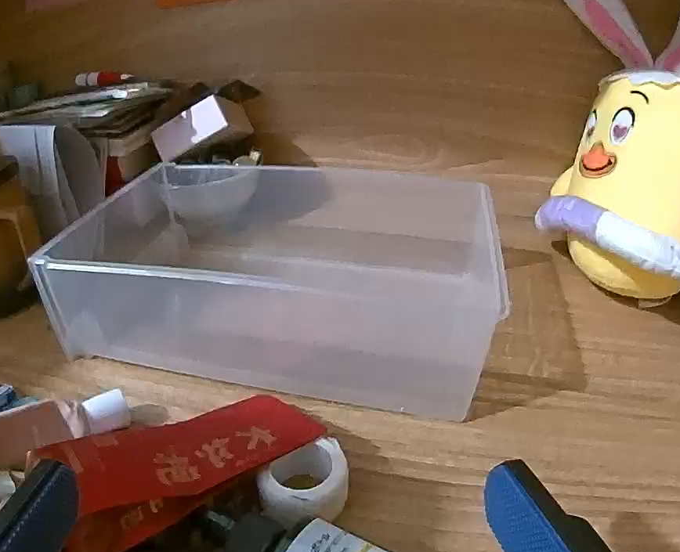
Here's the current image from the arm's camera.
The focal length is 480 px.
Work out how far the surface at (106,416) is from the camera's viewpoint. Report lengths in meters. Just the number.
0.218
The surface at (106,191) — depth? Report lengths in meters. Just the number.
0.404
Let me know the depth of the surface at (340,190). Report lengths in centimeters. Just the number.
35.2
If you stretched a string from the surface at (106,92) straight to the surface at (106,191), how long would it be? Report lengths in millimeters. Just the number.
95
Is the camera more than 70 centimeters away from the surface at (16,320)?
no
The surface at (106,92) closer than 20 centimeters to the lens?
no
